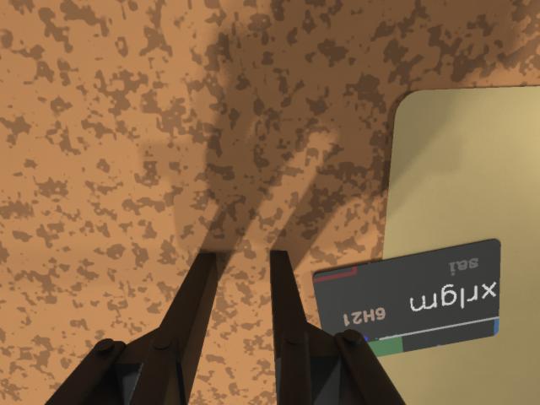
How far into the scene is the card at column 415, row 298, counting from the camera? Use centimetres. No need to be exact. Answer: 15 centimetres
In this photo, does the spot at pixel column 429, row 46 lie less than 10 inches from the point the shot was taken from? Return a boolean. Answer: True
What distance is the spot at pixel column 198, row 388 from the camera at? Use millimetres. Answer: 166 millimetres
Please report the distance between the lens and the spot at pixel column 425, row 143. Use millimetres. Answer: 128 millimetres
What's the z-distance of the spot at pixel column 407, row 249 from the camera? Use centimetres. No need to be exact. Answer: 14 centimetres
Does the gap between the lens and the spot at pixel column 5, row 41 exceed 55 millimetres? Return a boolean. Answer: True
